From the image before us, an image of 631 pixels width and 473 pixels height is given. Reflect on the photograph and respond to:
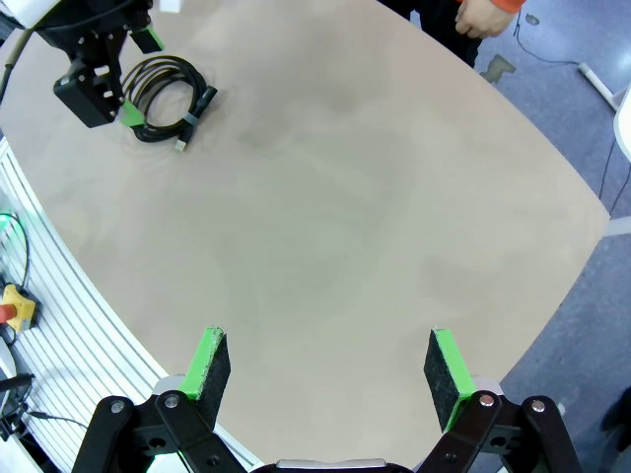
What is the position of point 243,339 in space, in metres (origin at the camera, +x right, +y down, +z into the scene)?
(-0.091, 0.118, 0.430)

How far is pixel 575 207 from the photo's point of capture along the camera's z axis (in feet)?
1.346

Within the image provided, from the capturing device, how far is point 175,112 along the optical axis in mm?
456

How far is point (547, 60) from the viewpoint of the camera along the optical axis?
1300mm

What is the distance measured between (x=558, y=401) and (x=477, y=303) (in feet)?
4.423

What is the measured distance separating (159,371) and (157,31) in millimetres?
596

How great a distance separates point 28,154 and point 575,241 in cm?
90.1

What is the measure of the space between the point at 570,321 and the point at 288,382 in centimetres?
141.0

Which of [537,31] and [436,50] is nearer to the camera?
[436,50]

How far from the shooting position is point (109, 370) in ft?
1.938

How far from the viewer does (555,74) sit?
129.5cm

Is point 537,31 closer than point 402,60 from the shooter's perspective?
No

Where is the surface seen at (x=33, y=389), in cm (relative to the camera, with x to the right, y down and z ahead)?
(-68.0, 34.8, 60.6)

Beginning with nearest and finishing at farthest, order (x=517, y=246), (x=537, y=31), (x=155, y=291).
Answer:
1. (x=517, y=246)
2. (x=155, y=291)
3. (x=537, y=31)

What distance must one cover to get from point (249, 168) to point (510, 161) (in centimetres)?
34.7

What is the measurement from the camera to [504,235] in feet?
1.366

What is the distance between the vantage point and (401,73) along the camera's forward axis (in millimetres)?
438

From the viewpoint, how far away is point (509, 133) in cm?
42.3

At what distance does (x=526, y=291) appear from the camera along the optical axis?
0.410m

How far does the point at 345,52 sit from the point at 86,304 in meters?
0.652

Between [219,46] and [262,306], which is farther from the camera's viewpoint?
[219,46]

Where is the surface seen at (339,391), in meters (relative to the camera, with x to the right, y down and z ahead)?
(0.030, 0.183, 0.418)

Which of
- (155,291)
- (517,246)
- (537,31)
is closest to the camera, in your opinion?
(517,246)
